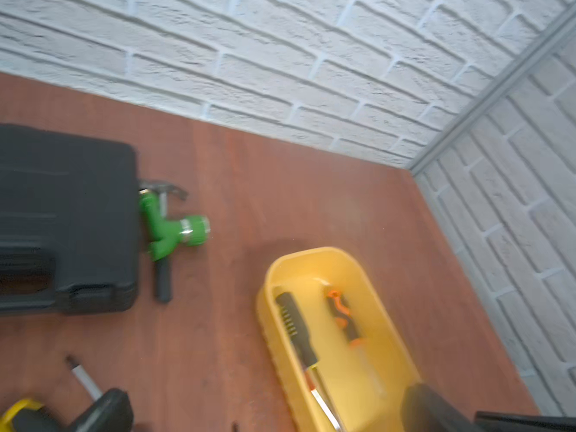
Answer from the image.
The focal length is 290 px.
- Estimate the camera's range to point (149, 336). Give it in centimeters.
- Roughly 30.9 cm.
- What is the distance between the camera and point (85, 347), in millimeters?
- Roughly 276 mm.
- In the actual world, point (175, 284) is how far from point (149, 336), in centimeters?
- Roughly 6.4 cm.
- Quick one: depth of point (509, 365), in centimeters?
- Roughly 57.4 cm.
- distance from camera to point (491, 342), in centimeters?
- Roughly 58.7 cm.
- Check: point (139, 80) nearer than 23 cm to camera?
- No.
